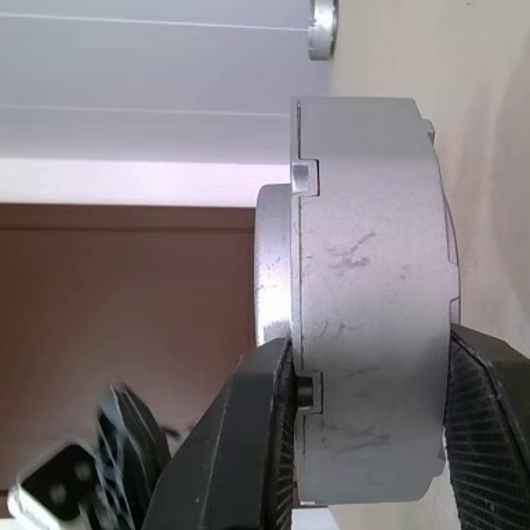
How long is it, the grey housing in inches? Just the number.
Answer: 3.3
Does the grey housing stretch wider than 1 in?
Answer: yep
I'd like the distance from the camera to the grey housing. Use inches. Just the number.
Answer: 3.5
